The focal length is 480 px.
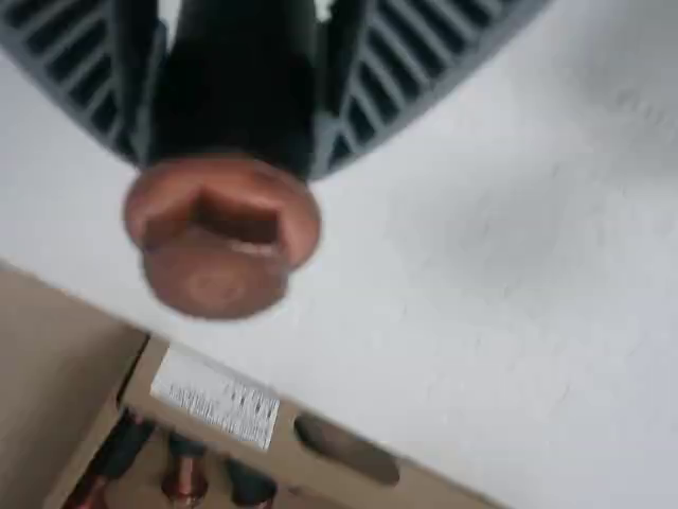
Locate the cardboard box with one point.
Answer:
(245, 451)

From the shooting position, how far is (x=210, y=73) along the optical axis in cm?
10.7

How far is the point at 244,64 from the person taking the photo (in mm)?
109

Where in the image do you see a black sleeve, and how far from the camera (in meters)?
(235, 74), 0.107 meters

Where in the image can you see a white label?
[214, 398]
